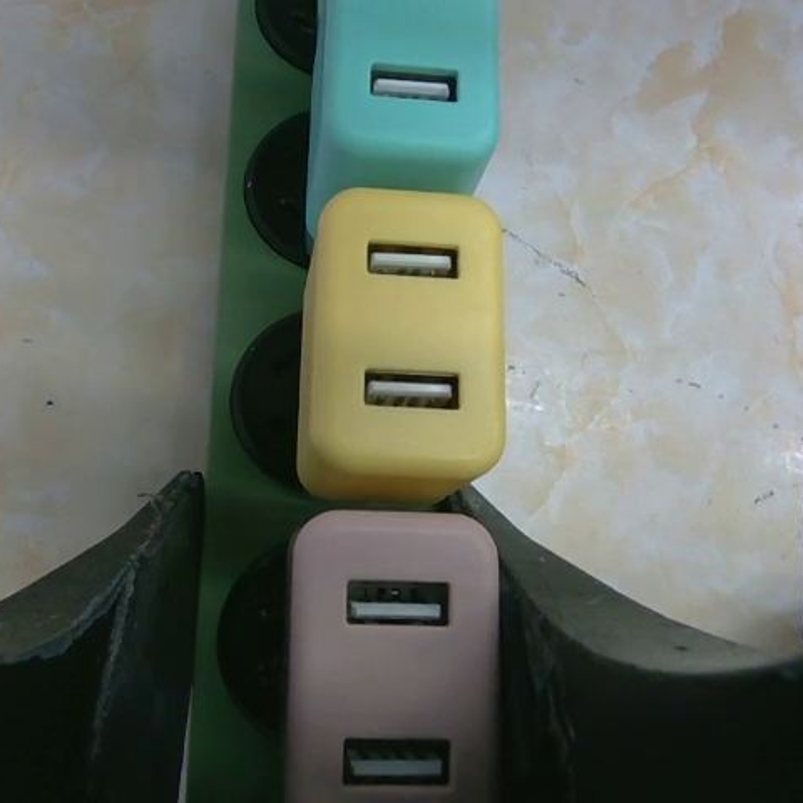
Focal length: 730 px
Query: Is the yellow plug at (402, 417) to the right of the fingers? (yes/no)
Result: yes
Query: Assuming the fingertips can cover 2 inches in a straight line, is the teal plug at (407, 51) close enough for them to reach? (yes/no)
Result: no
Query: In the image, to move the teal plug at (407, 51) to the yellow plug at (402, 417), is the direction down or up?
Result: down
